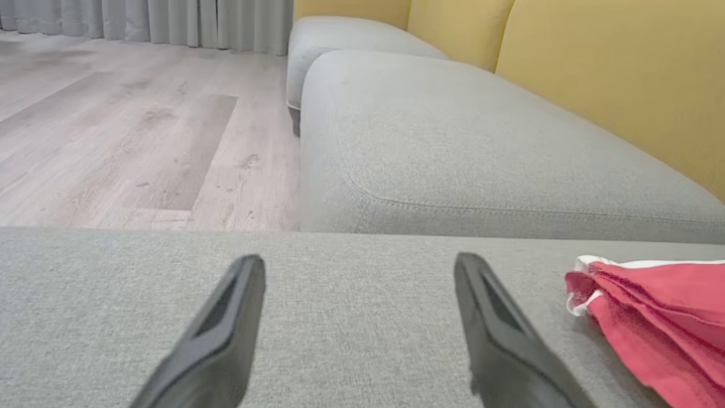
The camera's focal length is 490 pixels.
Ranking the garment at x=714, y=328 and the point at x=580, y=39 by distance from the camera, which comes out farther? point at x=580, y=39
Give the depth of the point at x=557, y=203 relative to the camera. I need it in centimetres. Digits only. 57.8
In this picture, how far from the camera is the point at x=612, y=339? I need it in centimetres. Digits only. 23.0
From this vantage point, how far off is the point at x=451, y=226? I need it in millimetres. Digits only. 544
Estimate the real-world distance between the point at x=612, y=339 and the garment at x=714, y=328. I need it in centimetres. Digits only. 4.2
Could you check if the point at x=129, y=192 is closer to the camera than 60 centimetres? No
